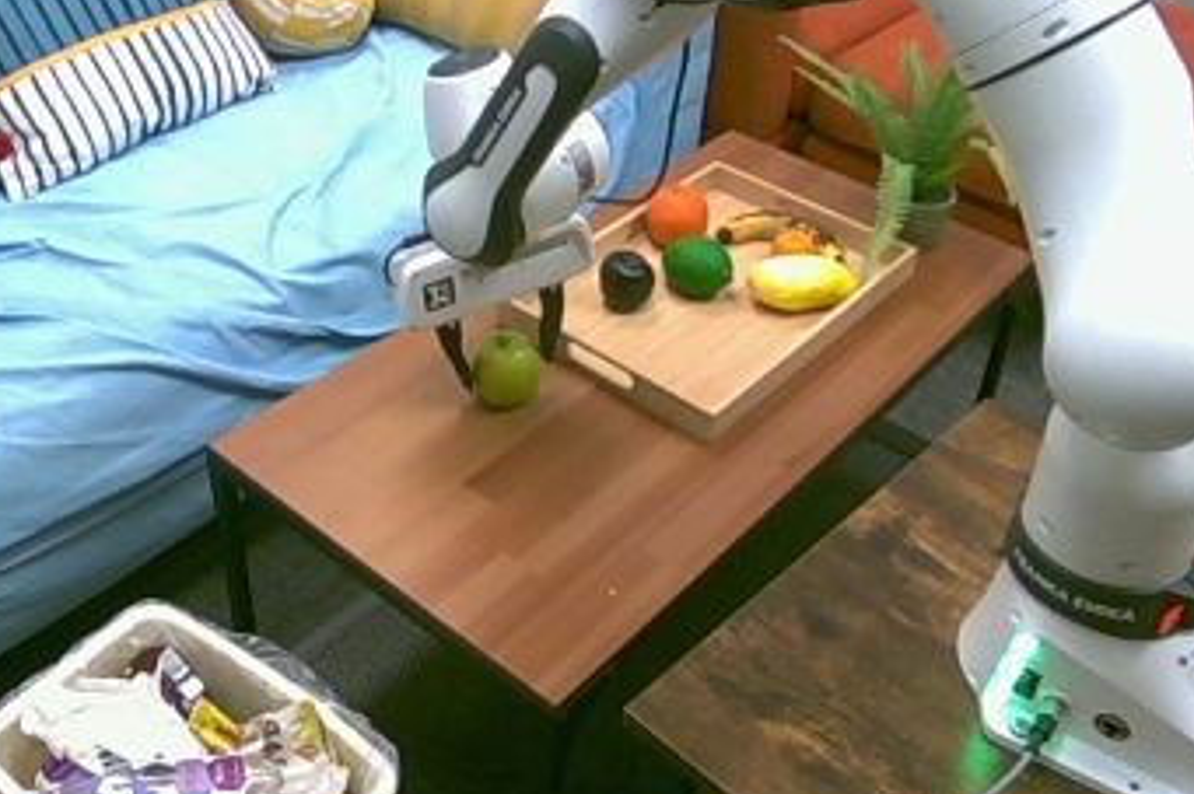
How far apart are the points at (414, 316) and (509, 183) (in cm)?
26.3
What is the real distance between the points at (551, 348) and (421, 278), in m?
0.181
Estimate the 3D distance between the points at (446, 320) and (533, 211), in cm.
23.0
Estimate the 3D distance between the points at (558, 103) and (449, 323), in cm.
36.6
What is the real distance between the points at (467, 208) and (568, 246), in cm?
24.6
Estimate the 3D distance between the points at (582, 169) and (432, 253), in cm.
19.3
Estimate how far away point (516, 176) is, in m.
1.074
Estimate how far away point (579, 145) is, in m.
1.163
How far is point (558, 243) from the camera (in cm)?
133.2
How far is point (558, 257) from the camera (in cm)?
133.7
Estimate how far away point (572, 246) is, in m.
1.337
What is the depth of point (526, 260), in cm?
132.5
